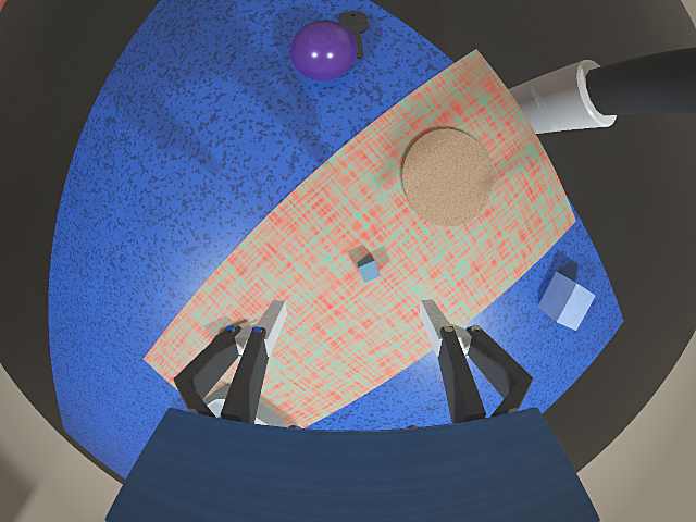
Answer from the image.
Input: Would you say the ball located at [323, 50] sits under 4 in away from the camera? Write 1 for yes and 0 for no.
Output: 0
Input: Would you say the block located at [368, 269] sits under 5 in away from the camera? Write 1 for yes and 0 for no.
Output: 0
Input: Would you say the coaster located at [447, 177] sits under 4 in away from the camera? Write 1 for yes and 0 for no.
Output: 0
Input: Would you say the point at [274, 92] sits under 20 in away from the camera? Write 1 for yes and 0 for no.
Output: 1
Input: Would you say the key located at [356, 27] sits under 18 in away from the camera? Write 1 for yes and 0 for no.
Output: 1
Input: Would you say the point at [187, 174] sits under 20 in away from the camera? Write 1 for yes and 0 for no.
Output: 1
